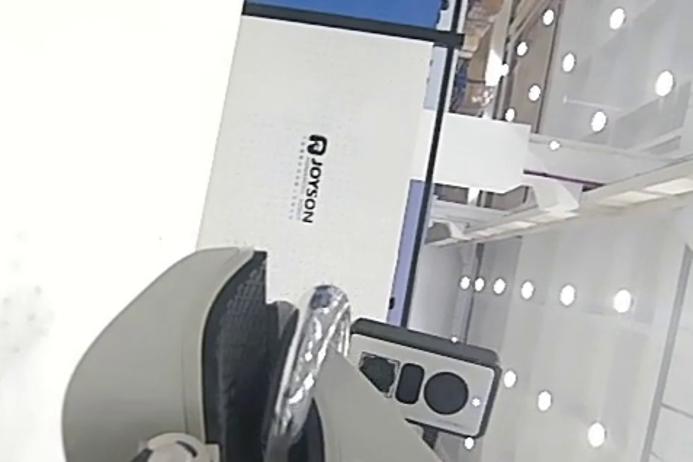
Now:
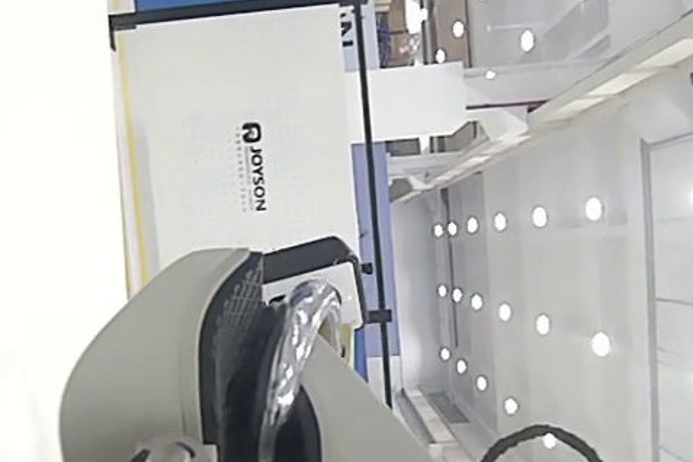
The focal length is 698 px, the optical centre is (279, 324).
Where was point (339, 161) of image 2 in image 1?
[393, 193]
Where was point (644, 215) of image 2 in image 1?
[670, 320]
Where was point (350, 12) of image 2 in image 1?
[442, 53]
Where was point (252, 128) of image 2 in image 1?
[318, 141]
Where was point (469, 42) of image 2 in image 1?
[542, 109]
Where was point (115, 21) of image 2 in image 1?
hidden
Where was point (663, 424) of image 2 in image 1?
out of view
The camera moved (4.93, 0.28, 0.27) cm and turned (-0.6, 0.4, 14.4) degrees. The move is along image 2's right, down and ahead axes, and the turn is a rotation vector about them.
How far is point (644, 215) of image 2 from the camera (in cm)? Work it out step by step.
In image 1: (670, 320)
Lens distortion: small
Without the rotation = (670, 320) rotated by (0.6, -0.4, -14.4) degrees = (650, 217)
Shift in x = 650 - 644 = 6 px, too small to triangulate
Depth by eye: about 492.4 cm
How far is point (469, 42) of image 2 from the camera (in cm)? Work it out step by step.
In image 1: (542, 109)
Lens distortion: small
Without the rotation = (542, 109) rotated by (0.6, -0.4, -14.4) degrees = (475, 43)
Shift in x = 475 - 469 = 6 px, too small to triangulate
Depth by eye: about 607.5 cm
